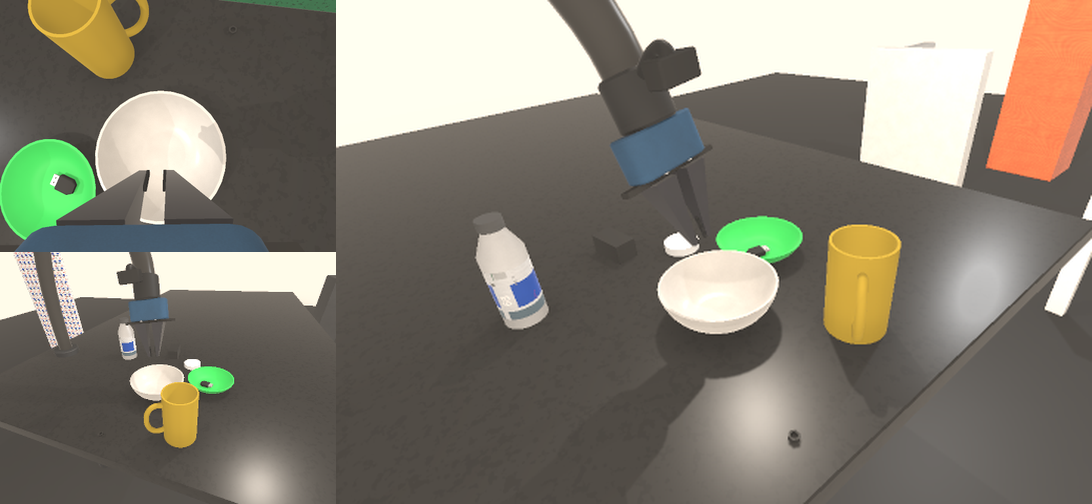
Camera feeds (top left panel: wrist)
[INFO] the surface at column 268, row 155 vs the mug at column 94, row 38 nearer: mug at column 94, row 38
[INFO] the bowl at column 161, row 146 depth value (m): 0.266
[INFO] the surface at column 200, row 96 range from camera (m): 0.271
